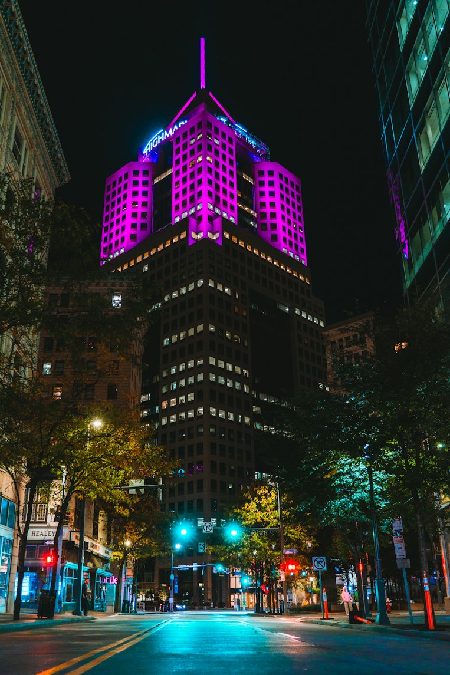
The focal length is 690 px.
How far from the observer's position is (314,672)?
8.80 m

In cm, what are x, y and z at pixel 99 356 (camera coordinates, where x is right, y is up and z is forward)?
(-498, -78, 2719)

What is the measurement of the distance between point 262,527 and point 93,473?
2288cm

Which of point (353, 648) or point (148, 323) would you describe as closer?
point (353, 648)

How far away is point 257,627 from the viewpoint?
81.5 feet

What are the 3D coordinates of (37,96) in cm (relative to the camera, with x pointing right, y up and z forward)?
(-1266, 1623, 4624)

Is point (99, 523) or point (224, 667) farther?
point (99, 523)

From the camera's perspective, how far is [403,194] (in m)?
42.0

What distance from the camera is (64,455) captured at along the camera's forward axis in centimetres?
2957

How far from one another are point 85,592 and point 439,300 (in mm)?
36878

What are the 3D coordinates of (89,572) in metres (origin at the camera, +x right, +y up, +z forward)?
(-11.89, -20.58, 59.60)

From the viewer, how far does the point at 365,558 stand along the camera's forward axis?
49.0 m

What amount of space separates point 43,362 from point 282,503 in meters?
27.4

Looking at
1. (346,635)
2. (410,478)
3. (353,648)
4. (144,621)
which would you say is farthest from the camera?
(144,621)

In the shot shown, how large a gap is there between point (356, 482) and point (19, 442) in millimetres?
13348

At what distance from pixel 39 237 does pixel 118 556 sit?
142ft

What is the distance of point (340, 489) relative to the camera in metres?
29.6

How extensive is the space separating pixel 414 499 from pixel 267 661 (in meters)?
14.7

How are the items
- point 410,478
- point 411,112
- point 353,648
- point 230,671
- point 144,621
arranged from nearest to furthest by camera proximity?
point 230,671 → point 353,648 → point 410,478 → point 144,621 → point 411,112

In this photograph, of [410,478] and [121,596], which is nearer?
[410,478]

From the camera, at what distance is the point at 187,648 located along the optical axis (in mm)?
12709

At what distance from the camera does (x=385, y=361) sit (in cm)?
2570

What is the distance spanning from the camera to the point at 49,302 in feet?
78.3
